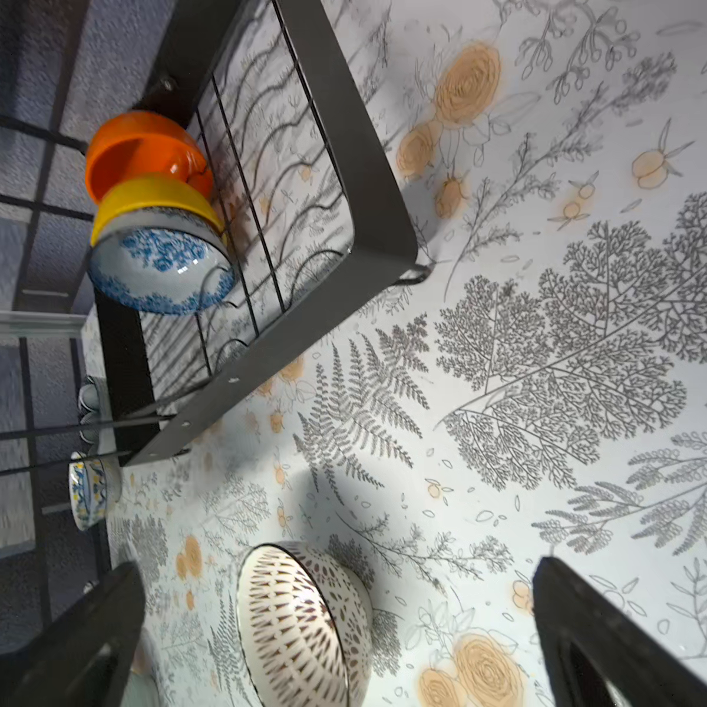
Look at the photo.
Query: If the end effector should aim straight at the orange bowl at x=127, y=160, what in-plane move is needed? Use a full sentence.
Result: The sideways and vertical offset from the gripper's axis to the orange bowl at x=127, y=160 is 21.2 cm left and 7.5 cm up.
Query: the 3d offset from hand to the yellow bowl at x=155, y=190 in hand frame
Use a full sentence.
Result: To bring the fingertips to the yellow bowl at x=155, y=190, the gripper must move 14.9 cm left, 5.7 cm up and 27.9 cm forward.
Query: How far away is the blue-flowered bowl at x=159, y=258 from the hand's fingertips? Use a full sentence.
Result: From the fingertips, the distance to the blue-flowered bowl at x=159, y=258 comes to 37.3 cm.
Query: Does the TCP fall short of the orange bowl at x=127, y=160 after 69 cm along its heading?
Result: no
